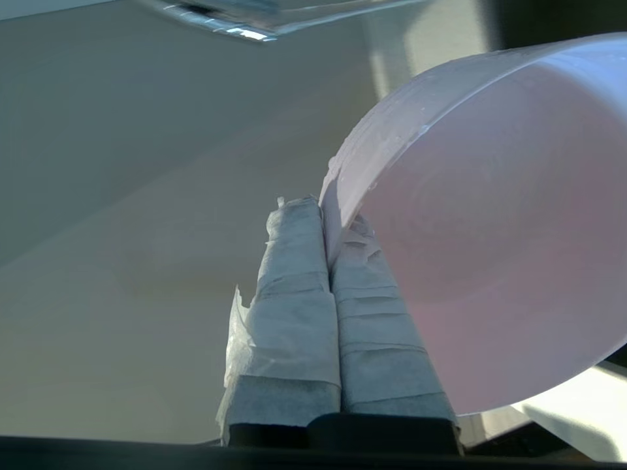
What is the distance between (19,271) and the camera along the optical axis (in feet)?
1.436

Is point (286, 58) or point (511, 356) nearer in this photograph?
point (511, 356)

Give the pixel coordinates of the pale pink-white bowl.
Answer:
(513, 229)

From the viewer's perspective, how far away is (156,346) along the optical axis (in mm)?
491

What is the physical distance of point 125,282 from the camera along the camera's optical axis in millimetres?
468

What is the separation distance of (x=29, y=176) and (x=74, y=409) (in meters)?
0.265

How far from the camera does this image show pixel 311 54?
540mm

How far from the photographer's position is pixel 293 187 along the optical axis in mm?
545

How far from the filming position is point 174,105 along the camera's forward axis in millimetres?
482

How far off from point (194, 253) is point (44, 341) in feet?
0.625

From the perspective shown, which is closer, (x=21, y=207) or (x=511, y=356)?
(x=511, y=356)

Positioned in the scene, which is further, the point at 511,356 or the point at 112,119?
the point at 112,119

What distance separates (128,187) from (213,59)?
182 mm

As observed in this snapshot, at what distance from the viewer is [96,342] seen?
1.505 feet

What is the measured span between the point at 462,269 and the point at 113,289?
39.6 cm

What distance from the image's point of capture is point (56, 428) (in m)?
0.445

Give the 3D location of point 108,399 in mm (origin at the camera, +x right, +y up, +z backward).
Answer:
(-234, -188, -462)

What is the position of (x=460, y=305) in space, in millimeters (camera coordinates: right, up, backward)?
(70, -34, -207)
